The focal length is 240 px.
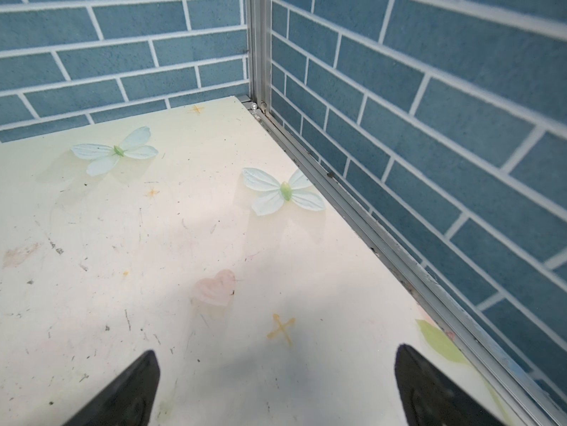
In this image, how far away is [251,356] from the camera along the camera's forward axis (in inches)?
7.12

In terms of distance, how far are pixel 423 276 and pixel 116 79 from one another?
0.517 m

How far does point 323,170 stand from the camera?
1.325 feet

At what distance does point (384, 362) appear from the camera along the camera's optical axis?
0.608ft

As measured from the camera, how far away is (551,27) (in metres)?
0.159

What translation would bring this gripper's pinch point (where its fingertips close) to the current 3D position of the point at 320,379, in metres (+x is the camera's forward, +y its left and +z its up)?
(0.083, -0.032, -0.061)

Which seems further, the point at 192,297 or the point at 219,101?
the point at 219,101

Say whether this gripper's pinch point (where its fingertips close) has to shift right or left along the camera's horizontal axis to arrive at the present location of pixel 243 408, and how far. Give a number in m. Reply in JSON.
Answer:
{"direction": "left", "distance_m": 0.023}

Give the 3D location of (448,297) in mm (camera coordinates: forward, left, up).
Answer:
(273, -184, -88)

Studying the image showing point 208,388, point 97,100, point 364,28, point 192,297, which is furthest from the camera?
point 97,100

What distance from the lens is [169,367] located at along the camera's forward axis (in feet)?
0.562

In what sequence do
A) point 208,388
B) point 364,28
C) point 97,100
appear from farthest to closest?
1. point 97,100
2. point 364,28
3. point 208,388

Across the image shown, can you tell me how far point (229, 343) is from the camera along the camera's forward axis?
0.186m

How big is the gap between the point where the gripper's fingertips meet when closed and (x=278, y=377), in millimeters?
101

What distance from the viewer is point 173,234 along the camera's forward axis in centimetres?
24.9

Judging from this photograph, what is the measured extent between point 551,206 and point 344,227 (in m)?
0.156

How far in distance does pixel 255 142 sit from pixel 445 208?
0.256 metres

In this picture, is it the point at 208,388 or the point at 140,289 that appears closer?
the point at 208,388

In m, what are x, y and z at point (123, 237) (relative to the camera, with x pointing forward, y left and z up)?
(0.242, 0.168, -0.024)

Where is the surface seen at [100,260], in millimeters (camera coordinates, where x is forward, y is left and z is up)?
(223, 179, -43)

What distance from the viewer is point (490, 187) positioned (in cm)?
21.2

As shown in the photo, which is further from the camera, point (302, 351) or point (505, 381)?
point (505, 381)

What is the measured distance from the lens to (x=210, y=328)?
0.627 ft

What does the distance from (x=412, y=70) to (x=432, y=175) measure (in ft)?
0.319

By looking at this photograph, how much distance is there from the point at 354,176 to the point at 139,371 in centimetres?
33.3

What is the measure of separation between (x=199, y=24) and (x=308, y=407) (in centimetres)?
49.7

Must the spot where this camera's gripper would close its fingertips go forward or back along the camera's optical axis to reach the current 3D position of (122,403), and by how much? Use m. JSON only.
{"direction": "back", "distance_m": 0.025}
